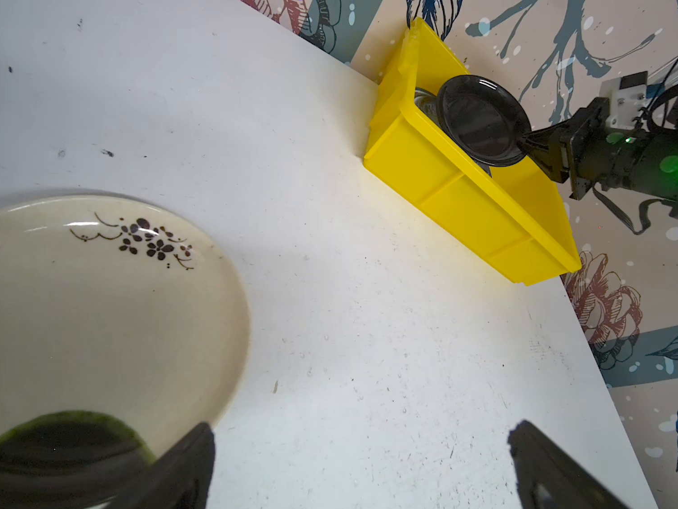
How far is it from the fingertips to the cream plate seen at 90,302, in inches? -> Something like 7.0 inches.
